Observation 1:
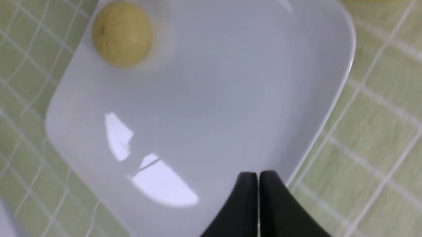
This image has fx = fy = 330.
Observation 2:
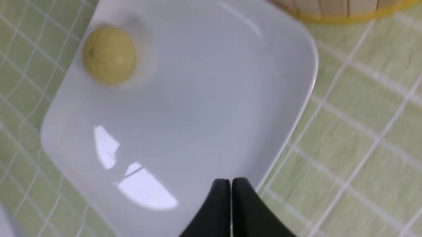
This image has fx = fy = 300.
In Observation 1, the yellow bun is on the left.
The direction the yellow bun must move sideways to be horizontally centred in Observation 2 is right.
